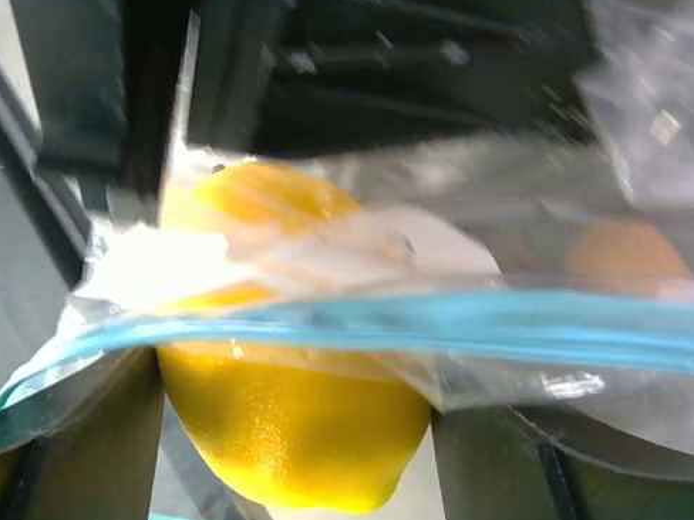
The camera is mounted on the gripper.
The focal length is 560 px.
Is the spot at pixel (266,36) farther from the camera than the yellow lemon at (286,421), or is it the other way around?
The yellow lemon at (286,421).

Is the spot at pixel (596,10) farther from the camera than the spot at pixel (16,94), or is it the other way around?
The spot at pixel (16,94).

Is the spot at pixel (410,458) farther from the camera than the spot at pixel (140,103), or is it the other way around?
The spot at pixel (410,458).

